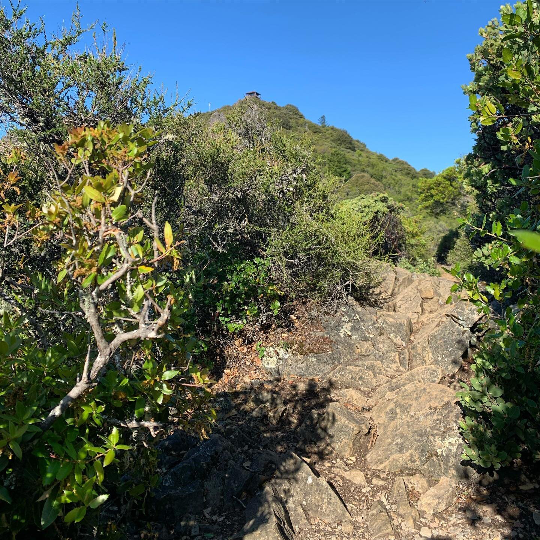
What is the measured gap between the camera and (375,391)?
575 centimetres

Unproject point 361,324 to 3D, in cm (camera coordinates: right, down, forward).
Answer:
(167, 99, 726)

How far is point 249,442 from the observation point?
183 inches

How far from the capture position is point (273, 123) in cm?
1207

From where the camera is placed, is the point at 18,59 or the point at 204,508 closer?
the point at 204,508

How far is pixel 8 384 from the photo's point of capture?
1.80 metres

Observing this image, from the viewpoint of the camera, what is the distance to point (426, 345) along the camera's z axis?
641 centimetres

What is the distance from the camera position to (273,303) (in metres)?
7.14

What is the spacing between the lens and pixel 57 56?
17.4ft

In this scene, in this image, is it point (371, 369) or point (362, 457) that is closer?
point (362, 457)

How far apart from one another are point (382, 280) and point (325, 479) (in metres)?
5.24

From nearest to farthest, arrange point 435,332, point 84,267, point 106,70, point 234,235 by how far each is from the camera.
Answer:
point 84,267
point 106,70
point 435,332
point 234,235

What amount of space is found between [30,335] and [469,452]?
4.89 meters

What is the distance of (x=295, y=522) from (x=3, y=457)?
107 inches

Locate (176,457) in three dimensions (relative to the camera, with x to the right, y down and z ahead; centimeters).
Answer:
(-97, 195, 411)

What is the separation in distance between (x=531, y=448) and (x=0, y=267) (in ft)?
15.6

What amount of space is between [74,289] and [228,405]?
11.1 ft

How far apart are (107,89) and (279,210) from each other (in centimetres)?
383

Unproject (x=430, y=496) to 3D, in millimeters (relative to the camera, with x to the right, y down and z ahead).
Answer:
(1500, 2117, 3697)

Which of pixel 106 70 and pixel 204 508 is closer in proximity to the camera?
pixel 204 508

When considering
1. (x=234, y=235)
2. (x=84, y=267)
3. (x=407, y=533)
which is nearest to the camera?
(x=84, y=267)

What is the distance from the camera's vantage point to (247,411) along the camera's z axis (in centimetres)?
539

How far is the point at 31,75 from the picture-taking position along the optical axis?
491 cm
